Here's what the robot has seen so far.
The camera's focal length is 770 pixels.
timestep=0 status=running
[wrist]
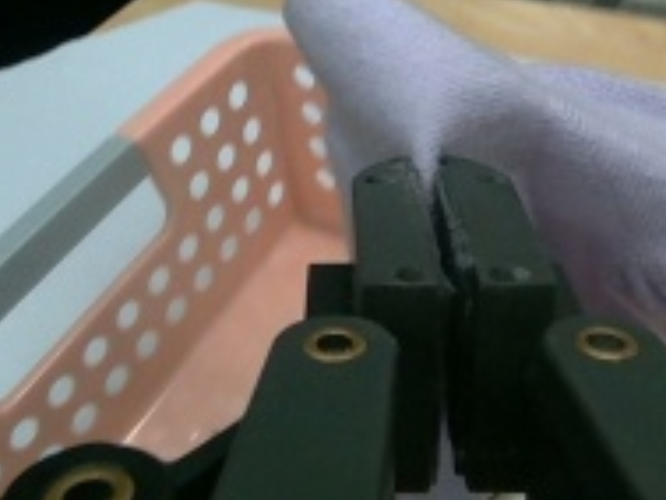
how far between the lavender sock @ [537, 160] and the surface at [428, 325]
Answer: about 5 centimetres
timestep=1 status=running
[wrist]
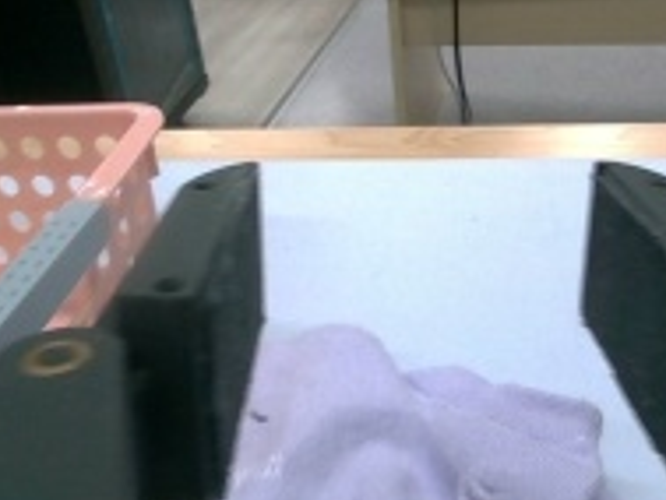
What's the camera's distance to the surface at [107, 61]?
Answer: about 152 centimetres
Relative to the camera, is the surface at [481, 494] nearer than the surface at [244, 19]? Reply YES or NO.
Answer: YES
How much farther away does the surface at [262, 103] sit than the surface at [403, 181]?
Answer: about 174 centimetres
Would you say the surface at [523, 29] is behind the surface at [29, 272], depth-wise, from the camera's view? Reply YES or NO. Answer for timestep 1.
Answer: YES
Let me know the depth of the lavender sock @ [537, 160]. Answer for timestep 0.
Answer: about 12 centimetres
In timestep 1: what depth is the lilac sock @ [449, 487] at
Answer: about 19 centimetres
